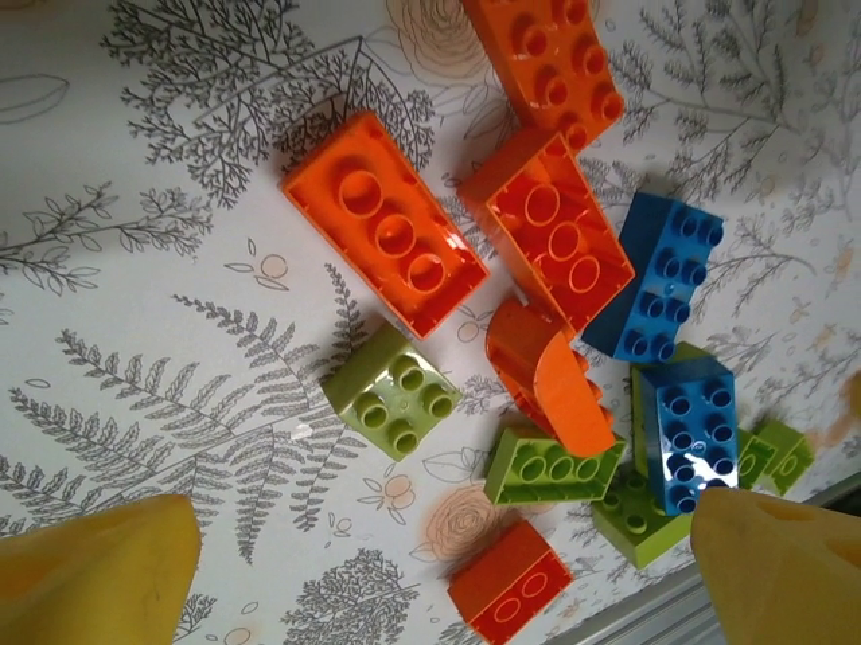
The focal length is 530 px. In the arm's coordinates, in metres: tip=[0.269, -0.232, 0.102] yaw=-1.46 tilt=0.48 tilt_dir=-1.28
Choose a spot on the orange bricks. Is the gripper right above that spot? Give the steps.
Orange bricks: pixel (382, 241)
Spot straight below the gripper: (317, 344)
Error right in the image ~ 0.021 m
Error up in the image ~ 0.033 m
Image right, in the arm's axes = (cos(yaw), sin(yaw)) = (cos(-1.46), sin(-1.46)) = (0.111, -0.994)
Image up, in the arm's axes = (-sin(yaw), cos(yaw)) = (0.994, 0.111)
Move = error right * image right + error up * image up = 0.021 * (0.111, -0.994) + 0.033 * (0.994, 0.111) = (0.035, -0.017) m
Target = tip + move = (0.269, -0.232) + (0.035, -0.017) = (0.304, -0.249) m
Distance to move = sqrt(0.035**2 + (-0.017)**2) = 0.039 m
Lined up (within 0.02 m)? 0.039 >= 0.02, so no
